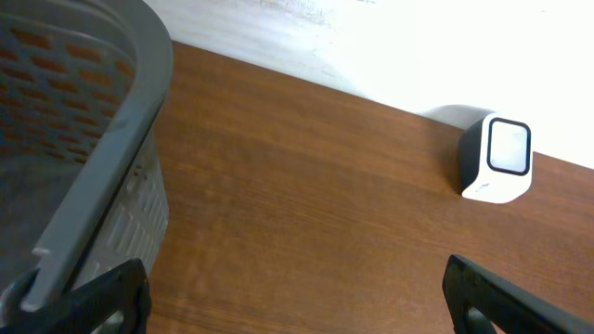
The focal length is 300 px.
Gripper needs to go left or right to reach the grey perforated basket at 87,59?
left
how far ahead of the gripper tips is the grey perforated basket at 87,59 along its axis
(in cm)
17.0
